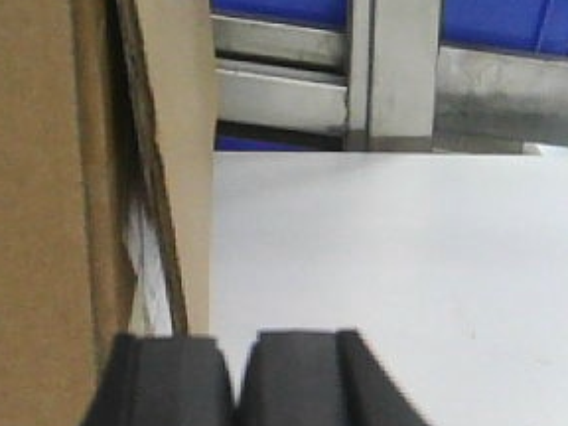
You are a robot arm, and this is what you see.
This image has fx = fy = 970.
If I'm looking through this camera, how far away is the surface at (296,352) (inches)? It's 4.1 in away.
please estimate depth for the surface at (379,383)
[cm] About 9.9 cm from the camera.
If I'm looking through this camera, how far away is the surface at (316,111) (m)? About 0.741 m from the camera.
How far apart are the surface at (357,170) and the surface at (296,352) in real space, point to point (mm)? approx 589 mm
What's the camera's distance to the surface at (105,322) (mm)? 228 mm.
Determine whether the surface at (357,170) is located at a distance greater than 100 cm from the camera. nope
